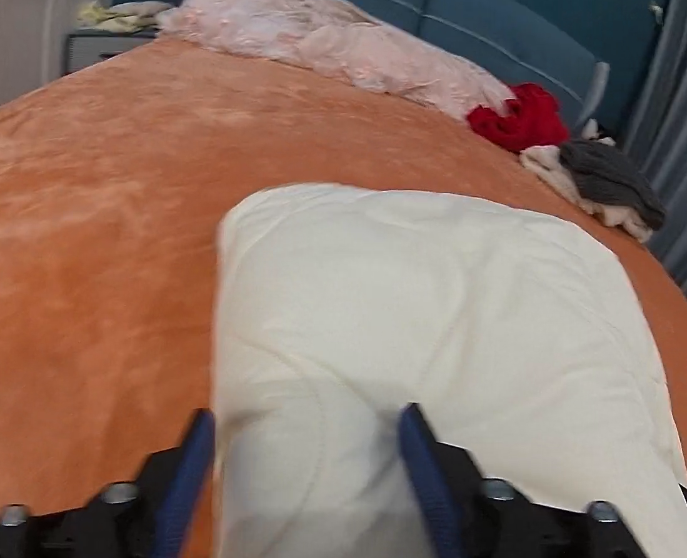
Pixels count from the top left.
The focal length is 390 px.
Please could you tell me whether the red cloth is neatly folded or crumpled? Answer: The red cloth is crumpled in a heap.
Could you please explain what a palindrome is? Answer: A palindrome is a word or phrase that reads the same forwards and backwards.
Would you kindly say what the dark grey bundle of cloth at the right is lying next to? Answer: The red cloth
Which one is closer up, the spot at pixel (609, 175) or the orange plush bedspread at pixel (22, 275)? Answer: The orange plush bedspread.
Report the depth value at the spot at pixel (521, 116). Measure in m. Answer: 1.143 meters.
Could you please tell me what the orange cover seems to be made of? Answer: It seems to be made of a soft, plush fabric.
